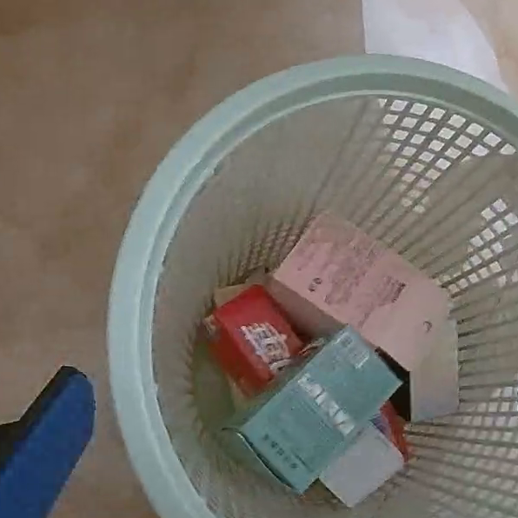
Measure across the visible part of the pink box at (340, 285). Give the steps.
Real size ≈ 10.6 cm
Edge pixels: (290, 253), (430, 345)
Size in pixels = √((430 − 290)² + (345 − 253)²) = 168 px
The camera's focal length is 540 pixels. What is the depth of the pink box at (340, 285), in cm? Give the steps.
Distance = focal length × real size ÷ size in pixels = 540 × 10.6 ÷ 168 = 34.1 cm
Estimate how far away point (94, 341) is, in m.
0.385
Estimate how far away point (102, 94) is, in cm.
45.0
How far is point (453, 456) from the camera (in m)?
0.311
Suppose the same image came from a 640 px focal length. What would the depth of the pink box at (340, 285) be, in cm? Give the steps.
Distance = focal length × real size ÷ size in pixels = 640 × 10.6 ÷ 168 = 40.4 cm
